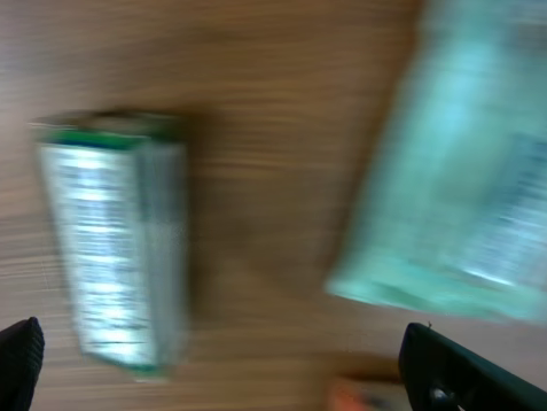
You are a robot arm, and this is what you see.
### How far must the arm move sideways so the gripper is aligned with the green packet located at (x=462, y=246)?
right: 100 mm

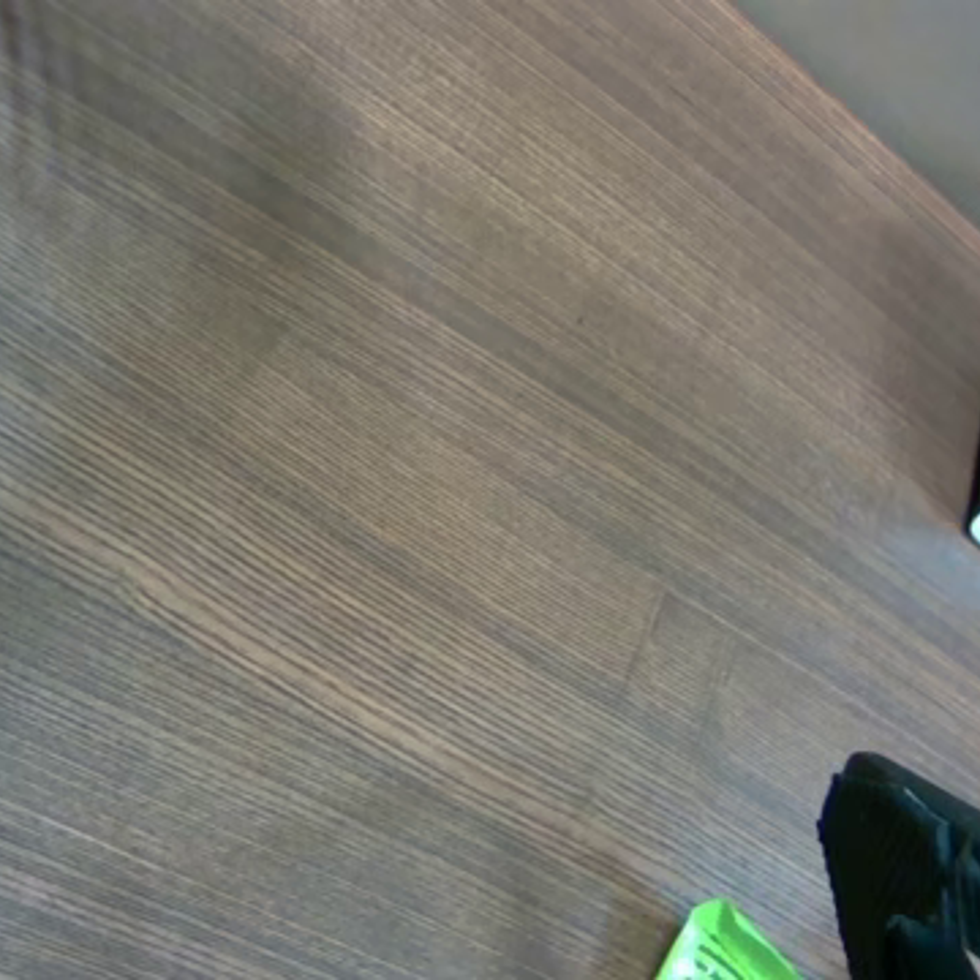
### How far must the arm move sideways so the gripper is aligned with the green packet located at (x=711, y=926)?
right: 100 mm

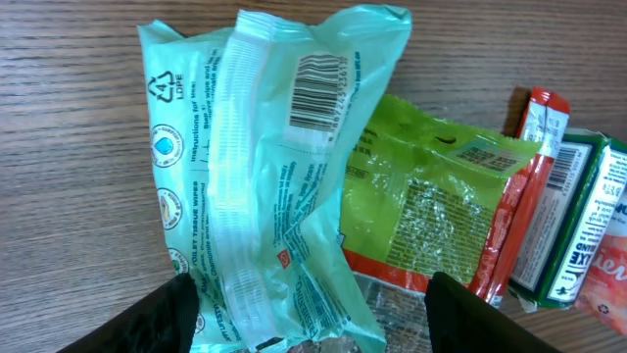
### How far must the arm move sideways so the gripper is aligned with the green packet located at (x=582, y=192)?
right: 144 mm

